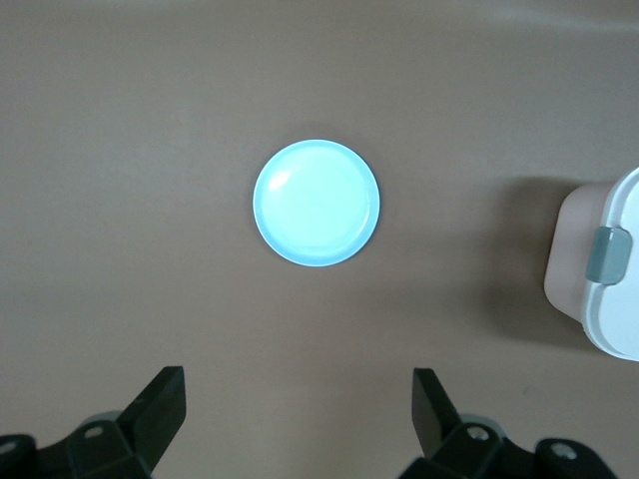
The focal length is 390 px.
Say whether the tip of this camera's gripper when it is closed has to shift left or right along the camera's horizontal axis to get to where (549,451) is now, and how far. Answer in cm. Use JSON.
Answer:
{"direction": "right", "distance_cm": 6.7}

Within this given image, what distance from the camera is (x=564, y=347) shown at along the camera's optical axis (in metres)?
0.61

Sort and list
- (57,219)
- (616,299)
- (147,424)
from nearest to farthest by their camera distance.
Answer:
(147,424)
(616,299)
(57,219)

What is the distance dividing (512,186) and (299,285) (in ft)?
1.18

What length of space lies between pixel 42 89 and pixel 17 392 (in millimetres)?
485

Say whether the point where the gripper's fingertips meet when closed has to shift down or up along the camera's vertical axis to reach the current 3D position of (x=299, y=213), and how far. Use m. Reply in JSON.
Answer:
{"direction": "up", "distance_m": 0.109}

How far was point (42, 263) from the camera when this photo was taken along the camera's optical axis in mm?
604

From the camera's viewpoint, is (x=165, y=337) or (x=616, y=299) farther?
(x=165, y=337)

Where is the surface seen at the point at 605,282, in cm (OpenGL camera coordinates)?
(32.6, -4.5, -44.3)

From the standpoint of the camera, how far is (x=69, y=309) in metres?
0.61

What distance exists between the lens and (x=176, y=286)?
607mm

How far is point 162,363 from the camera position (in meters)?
0.62

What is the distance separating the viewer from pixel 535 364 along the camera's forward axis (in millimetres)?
617

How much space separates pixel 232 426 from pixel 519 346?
484 mm

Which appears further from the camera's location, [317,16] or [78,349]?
[78,349]

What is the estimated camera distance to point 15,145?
58.3 centimetres

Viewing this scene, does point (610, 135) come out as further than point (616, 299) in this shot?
Yes

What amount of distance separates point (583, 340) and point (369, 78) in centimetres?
53.0

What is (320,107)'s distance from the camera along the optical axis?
573mm

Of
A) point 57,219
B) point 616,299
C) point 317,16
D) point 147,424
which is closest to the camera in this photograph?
point 147,424

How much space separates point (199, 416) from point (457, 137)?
603mm

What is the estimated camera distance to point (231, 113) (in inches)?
22.62

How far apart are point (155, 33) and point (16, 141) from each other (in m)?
0.27

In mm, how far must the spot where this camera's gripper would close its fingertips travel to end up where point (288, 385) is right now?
492

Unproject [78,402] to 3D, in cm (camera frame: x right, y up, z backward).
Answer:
(-40.2, -26.1, -63.0)

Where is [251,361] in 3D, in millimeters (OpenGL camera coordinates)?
(-115, -190, -620)

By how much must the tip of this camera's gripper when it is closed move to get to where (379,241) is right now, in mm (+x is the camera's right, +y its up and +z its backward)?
(98, 65, -431)
